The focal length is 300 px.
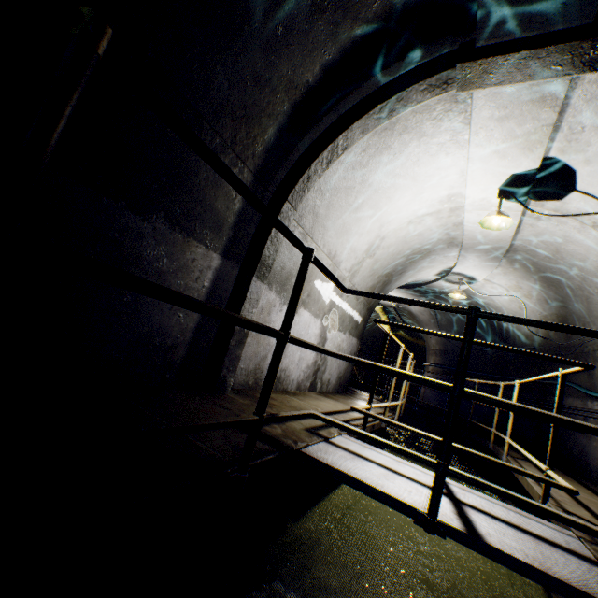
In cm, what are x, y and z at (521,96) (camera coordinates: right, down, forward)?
(226, -205, 304)

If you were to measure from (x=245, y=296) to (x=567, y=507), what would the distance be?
366 centimetres

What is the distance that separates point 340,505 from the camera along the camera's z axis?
11.2 feet

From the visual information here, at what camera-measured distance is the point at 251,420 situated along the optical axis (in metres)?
1.52

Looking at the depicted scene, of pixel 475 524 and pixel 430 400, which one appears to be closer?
pixel 475 524

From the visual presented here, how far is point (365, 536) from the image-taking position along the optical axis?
3.16m

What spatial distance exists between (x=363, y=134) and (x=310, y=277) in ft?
6.82

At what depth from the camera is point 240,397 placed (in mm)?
3242

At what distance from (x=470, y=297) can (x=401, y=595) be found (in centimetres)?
846

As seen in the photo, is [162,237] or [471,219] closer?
[162,237]

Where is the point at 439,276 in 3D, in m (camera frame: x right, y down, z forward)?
(4.05, -0.66, 8.60)

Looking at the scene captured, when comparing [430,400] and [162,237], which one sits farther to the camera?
[430,400]

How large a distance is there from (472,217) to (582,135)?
2005 mm

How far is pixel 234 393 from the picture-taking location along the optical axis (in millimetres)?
3346

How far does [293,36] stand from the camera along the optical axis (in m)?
2.51

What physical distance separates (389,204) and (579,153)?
2299 millimetres

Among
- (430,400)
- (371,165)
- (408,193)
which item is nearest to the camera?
(371,165)

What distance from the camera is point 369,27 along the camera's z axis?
2.65 meters

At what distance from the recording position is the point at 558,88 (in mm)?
2865

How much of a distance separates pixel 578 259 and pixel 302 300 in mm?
4678

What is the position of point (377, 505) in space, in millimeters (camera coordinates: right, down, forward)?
(1059, 2764, 4012)

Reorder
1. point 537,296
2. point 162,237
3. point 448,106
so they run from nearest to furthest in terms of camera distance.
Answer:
point 162,237 → point 448,106 → point 537,296

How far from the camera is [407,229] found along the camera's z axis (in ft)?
19.0
